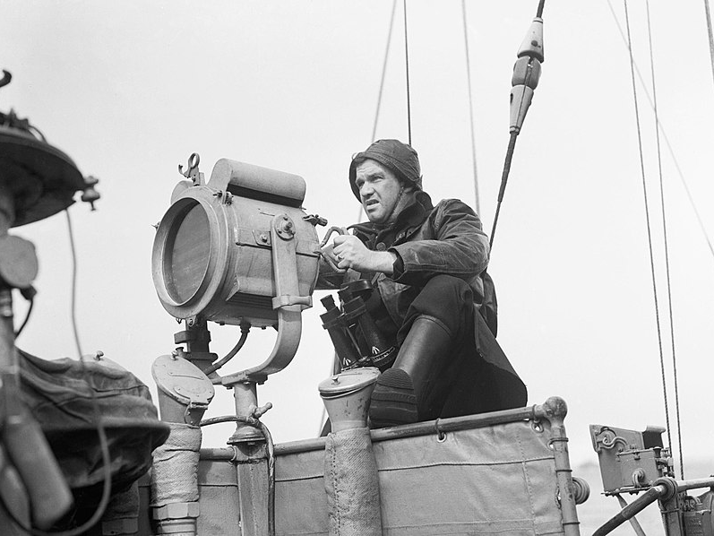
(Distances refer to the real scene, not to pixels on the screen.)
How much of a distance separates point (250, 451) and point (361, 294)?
2.00 feet

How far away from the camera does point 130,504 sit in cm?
215

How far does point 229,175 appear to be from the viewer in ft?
8.91

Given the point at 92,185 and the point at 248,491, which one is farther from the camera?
the point at 248,491

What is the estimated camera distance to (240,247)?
8.61ft

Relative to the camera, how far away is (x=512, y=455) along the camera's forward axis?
2190 millimetres

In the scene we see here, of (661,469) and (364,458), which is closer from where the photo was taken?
(364,458)

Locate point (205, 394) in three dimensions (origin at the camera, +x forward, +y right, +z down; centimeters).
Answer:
(246, -38, 32)

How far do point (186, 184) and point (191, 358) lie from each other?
1.68 ft

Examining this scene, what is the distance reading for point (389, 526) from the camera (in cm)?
239

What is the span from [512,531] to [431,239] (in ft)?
3.32

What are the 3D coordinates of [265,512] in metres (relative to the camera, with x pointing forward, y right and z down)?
(2.59, -0.24, 0.64)

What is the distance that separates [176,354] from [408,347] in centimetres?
62

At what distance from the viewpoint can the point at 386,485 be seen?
2402 millimetres

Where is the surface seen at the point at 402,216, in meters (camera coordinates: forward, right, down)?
(3.11, 0.14, -0.16)

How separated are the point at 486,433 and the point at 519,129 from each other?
204cm

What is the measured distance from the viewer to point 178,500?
2.34 meters

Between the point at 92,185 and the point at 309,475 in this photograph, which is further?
the point at 309,475

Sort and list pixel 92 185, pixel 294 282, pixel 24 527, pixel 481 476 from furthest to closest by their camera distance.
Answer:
pixel 294 282, pixel 481 476, pixel 92 185, pixel 24 527

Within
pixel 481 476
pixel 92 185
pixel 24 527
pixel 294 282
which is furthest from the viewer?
pixel 294 282

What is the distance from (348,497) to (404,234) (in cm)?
98

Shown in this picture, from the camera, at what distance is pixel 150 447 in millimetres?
1753

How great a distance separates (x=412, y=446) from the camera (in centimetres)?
237
